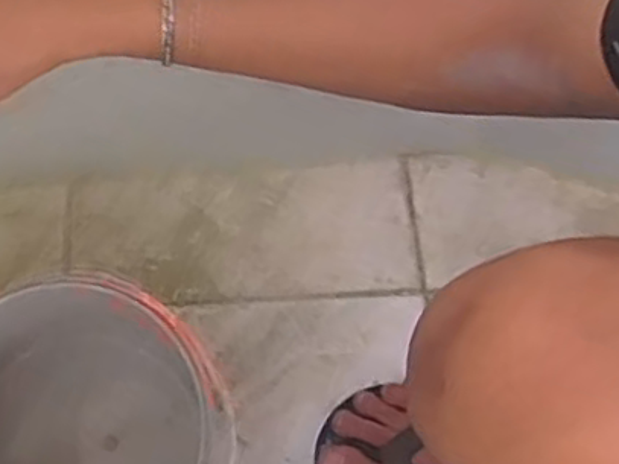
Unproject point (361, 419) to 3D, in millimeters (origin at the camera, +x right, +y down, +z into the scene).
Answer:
(36, 137, 679)

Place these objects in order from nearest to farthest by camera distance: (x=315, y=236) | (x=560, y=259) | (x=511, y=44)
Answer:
(x=560, y=259), (x=511, y=44), (x=315, y=236)

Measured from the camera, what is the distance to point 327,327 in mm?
734

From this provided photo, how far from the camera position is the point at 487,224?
777 millimetres

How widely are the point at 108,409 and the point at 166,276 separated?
0.143m

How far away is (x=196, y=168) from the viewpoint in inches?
30.34

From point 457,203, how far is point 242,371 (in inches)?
9.36

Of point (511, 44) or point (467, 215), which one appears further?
point (467, 215)

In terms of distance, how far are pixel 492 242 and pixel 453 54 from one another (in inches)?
14.76

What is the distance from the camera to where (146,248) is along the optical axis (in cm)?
74.2

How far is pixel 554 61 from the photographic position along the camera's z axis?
40.6 cm

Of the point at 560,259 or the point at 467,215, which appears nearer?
the point at 560,259

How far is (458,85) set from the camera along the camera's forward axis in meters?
0.431

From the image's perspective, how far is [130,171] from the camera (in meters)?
0.772

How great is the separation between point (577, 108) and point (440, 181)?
14.33 inches

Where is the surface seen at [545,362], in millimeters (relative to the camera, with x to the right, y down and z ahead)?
(69, 38, 276)

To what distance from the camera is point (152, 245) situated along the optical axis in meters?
0.744

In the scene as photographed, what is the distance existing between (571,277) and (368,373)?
44.2cm

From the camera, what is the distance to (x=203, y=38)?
1.349 feet

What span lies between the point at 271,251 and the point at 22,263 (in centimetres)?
21.8

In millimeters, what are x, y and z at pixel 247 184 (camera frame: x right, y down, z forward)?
(-56, -42, 775)

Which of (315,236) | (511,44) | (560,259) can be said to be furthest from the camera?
(315,236)

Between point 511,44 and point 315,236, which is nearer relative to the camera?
point 511,44
